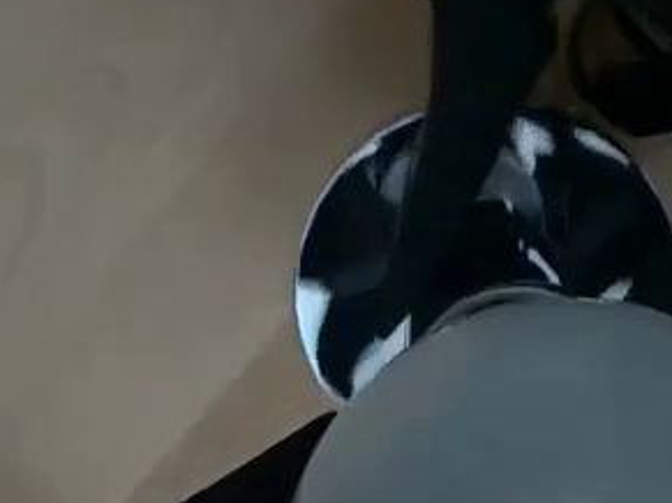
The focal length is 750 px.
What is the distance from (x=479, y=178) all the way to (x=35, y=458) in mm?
160

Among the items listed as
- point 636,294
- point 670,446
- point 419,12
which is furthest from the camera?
point 419,12

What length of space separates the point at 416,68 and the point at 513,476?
149 mm

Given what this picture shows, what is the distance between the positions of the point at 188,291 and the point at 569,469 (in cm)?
16.3

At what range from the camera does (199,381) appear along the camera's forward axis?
8.54 inches

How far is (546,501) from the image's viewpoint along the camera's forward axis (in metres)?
0.058

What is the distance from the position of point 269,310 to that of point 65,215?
0.184ft

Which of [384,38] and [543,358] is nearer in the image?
[543,358]

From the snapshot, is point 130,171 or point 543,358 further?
point 130,171

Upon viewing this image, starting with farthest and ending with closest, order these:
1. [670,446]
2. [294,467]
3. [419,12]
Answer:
[419,12] → [294,467] → [670,446]

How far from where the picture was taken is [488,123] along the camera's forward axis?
0.415 ft

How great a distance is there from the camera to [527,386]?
0.210ft

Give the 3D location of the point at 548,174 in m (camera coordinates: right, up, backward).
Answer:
(0.052, 0.019, -0.177)

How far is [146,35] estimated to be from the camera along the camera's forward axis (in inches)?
7.72

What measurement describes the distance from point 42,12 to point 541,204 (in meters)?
0.126

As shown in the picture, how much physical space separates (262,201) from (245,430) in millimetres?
66

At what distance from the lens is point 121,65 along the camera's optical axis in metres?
0.198

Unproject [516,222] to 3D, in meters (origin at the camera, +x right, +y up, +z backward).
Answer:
(0.043, 0.007, -0.177)

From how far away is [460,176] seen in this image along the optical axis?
13.4 cm

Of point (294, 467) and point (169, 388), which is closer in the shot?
point (294, 467)

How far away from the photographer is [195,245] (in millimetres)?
208

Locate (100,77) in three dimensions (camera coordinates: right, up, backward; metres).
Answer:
(-0.056, 0.042, -0.199)

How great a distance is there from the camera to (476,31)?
11.7cm
